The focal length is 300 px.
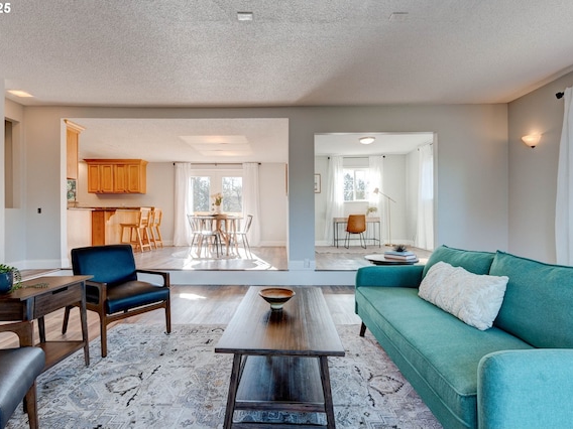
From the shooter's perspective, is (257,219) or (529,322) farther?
(257,219)

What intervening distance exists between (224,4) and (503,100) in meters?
4.19

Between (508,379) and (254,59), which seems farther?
(254,59)

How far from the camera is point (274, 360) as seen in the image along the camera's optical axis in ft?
6.24

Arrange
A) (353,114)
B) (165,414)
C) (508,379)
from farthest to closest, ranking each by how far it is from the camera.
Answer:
(353,114), (165,414), (508,379)

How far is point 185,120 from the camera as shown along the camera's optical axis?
4.66 metres

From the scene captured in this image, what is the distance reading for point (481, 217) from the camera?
455 cm

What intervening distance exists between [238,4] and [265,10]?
214mm

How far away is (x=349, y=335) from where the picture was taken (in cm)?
264

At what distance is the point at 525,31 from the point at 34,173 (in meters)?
6.35

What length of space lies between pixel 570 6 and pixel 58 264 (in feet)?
21.5

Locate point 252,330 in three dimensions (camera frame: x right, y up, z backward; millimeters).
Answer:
(-183, -630, -1629)

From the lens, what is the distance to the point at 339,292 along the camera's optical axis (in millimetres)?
4080

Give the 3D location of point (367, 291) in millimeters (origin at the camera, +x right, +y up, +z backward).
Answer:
(656, -623, -2427)

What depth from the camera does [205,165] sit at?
8.56m

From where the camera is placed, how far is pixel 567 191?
10.9 feet

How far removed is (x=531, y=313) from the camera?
1.49 metres

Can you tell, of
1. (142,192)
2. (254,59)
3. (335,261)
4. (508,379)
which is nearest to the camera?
(508,379)

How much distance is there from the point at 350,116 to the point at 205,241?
4949mm

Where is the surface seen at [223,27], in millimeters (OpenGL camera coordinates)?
(-540, 1606, -2582)

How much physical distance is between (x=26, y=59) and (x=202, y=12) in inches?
85.7

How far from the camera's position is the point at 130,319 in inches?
120
